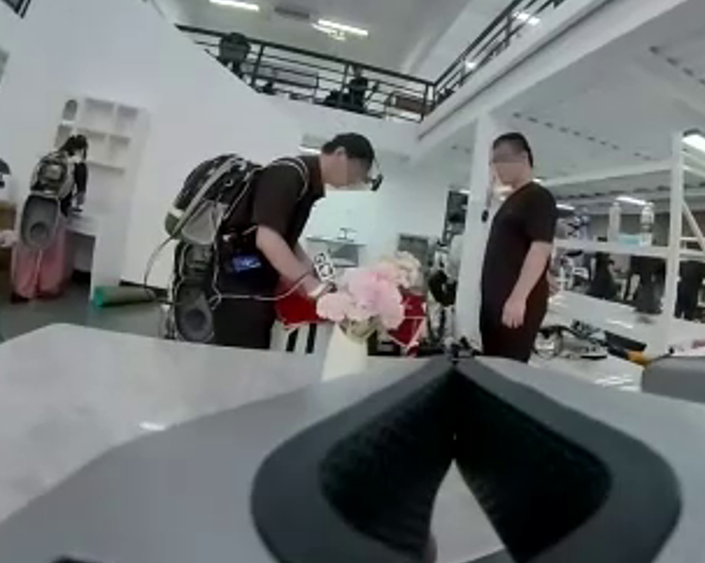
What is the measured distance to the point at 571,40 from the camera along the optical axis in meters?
1.661

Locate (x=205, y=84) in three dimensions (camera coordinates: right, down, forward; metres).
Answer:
(-1.702, -2.012, 3.460)

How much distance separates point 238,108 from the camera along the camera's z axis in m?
3.614

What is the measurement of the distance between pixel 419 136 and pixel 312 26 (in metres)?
4.655

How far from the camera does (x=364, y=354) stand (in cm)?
59.3

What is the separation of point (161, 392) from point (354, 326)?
417 mm

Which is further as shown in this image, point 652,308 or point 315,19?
point 315,19

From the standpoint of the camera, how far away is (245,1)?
21.586 ft

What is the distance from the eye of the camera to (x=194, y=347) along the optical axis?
91.2cm

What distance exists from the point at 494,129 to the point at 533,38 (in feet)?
3.473

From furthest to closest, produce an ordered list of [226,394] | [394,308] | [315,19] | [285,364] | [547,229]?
[315,19]
[547,229]
[285,364]
[226,394]
[394,308]

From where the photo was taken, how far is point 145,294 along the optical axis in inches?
144.30

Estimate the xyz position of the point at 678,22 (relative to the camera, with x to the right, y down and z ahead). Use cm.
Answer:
(165.0, -129.8, 96.6)

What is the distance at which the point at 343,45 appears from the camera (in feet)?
25.399

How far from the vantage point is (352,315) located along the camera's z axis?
545 mm

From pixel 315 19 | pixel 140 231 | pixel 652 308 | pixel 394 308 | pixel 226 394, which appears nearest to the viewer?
pixel 394 308

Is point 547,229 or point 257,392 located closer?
point 257,392

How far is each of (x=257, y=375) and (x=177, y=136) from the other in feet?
11.751

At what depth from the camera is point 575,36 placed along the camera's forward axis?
1.608 meters

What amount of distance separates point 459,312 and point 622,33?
267.3 cm

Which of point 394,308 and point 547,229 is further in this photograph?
point 547,229

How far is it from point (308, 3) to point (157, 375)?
8437 mm

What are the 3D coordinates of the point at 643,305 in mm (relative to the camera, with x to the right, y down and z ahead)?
(1783, 256, 1759)
